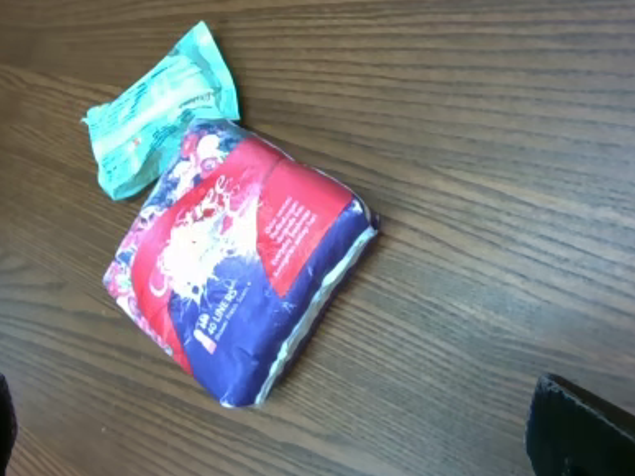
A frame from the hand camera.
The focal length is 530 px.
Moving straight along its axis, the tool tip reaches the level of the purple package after 0.181 meters.
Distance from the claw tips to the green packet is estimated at 0.292 meters.
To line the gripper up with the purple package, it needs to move 0.010 meters to the left.
